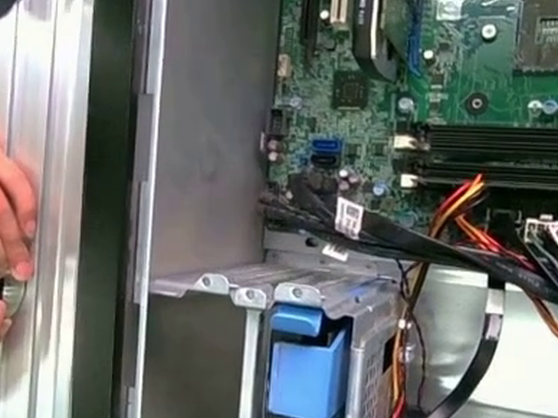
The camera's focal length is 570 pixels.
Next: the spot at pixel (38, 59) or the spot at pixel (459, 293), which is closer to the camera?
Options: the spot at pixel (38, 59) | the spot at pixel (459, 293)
the spot at pixel (459, 293)
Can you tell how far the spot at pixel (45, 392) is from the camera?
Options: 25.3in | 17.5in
17.5in
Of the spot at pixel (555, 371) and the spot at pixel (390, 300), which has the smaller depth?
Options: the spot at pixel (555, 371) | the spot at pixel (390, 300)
the spot at pixel (390, 300)
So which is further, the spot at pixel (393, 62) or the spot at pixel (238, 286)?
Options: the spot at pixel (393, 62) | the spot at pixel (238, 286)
the spot at pixel (393, 62)
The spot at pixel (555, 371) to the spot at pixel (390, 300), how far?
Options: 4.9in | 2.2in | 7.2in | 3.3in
4.9in
